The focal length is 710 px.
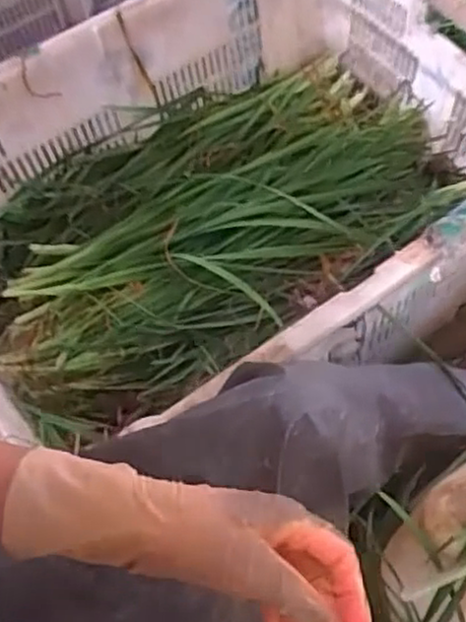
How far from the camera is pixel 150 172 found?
946 millimetres

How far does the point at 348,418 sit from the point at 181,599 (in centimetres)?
16.7

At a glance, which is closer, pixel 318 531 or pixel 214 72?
pixel 318 531

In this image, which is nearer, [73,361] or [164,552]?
[164,552]

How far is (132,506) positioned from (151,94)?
67.2 cm

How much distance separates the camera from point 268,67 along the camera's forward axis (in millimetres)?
1015

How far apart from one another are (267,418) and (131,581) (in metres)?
0.14

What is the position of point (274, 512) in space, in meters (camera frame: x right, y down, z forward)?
(0.023, 0.109, 0.379)

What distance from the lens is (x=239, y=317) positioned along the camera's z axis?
2.564ft

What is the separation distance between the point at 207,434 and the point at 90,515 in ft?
0.39

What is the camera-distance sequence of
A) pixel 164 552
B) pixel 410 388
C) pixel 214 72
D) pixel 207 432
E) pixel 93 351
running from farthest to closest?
pixel 214 72
pixel 93 351
pixel 410 388
pixel 207 432
pixel 164 552

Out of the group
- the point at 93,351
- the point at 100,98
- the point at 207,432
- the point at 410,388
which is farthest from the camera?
the point at 100,98

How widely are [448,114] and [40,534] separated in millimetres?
741

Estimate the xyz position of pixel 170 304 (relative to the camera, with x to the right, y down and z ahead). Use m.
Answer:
(-0.066, -0.006, 0.785)

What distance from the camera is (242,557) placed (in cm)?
35.8

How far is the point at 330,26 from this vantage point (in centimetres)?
100.9

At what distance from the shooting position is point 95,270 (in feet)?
2.78

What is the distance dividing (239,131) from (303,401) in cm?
55.6

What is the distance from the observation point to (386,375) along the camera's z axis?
0.61 m

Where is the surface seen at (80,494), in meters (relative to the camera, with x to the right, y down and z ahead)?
(-0.080, 0.097, 0.380)

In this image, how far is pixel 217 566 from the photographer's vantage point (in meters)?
0.36

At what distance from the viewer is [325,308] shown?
61.6 centimetres

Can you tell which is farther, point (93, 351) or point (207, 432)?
point (93, 351)
